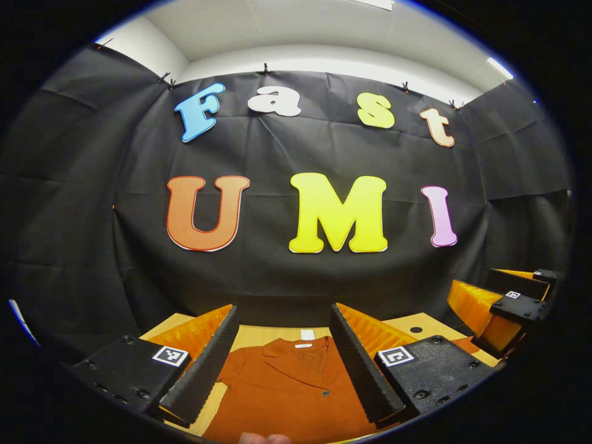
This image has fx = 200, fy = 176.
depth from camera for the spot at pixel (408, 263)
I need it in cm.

The spot at pixel (408, 263) lies at roughly 65.7 centimeters from the camera.

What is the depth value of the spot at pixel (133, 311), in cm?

From the lens, the spot at pixel (133, 311) is about 55.7 centimeters away.

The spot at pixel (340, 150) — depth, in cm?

The spot at pixel (340, 150) appears at a camera distance of 68.2 centimeters.

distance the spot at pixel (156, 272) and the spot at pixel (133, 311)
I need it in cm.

Straight-line distance, the spot at pixel (156, 272) to the spot at pixel (133, 311): 27.9 centimeters.

